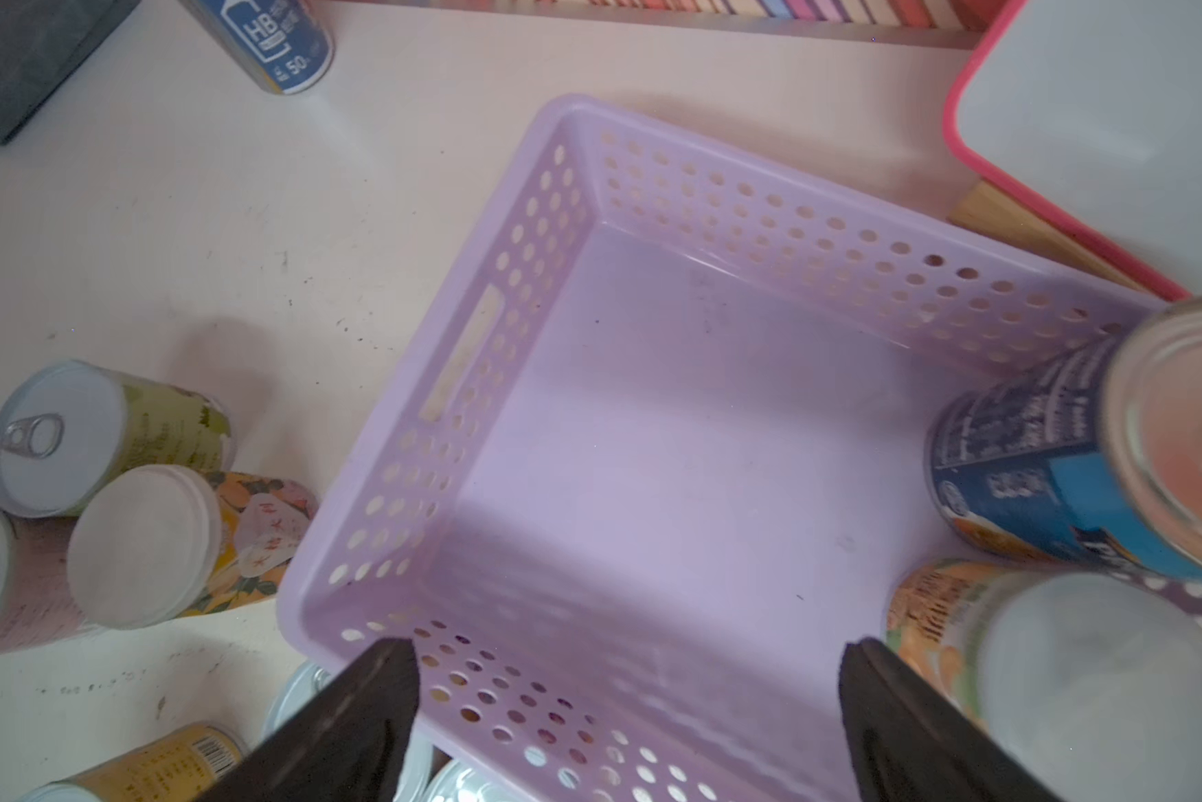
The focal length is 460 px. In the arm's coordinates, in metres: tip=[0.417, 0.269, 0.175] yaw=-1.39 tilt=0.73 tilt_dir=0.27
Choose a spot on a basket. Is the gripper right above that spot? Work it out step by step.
Basket: pixel (629, 509)
Spot straight below the gripper: (662, 586)
Offset right in the picture ~ -0.019 m
Offset up in the picture ~ 0.038 m
Picture right, in the arm's axes = (cos(yaw), sin(yaw)) = (cos(-1.39), sin(-1.39)) = (0.180, -0.984)
Picture up, in the arm's axes = (-sin(yaw), cos(yaw)) = (0.984, 0.180)
Move = offset right * picture right + offset up * picture up = -0.019 * (0.180, -0.984) + 0.038 * (0.984, 0.180) = (0.034, 0.026) m
Target = tip + move = (0.417, 0.269) + (0.034, 0.026) = (0.451, 0.295) m
Distance to move = sqrt(0.034**2 + 0.026**2) = 0.043 m
Lined up (within 0.02 m)? 0.043 >= 0.02, so no
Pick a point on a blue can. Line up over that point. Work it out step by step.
Blue can: pixel (1128, 460)
Spot straight below the gripper: (662, 586)
Offset right in the picture ~ 0.147 m
Offset up in the picture ~ 0.046 m
Picture right, in the arm's axes = (cos(yaw), sin(yaw)) = (cos(-1.39), sin(-1.39)) = (0.180, -0.984)
Picture up, in the arm's axes = (-sin(yaw), cos(yaw)) = (0.984, 0.180)
Move = offset right * picture right + offset up * picture up = 0.147 * (0.180, -0.984) + 0.046 * (0.984, 0.180) = (0.072, -0.136) m
Target = tip + move = (0.417, 0.269) + (0.072, -0.136) = (0.489, 0.133) m
Distance to move = sqrt(0.072**2 + (-0.136)**2) = 0.154 m
Lined up to begin with (within 0.02 m)? 0.154 >= 0.02, so no
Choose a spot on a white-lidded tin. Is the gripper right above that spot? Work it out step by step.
White-lidded tin: pixel (89, 423)
Spot straight below the gripper: (662, 586)
Offset right in the picture ~ -0.290 m
Offset up in the picture ~ 0.073 m
Picture right, in the arm's axes = (cos(yaw), sin(yaw)) = (cos(-1.39), sin(-1.39)) = (0.180, -0.984)
Picture up, in the arm's axes = (-sin(yaw), cos(yaw)) = (0.984, 0.180)
Move = offset right * picture right + offset up * picture up = -0.290 * (0.180, -0.984) + 0.073 * (0.984, 0.180) = (0.020, 0.298) m
Target = tip + move = (0.417, 0.269) + (0.020, 0.298) = (0.437, 0.567) m
Distance to move = sqrt(0.020**2 + 0.298**2) = 0.299 m
Lined up (within 0.02 m)? 0.299 >= 0.02, so no
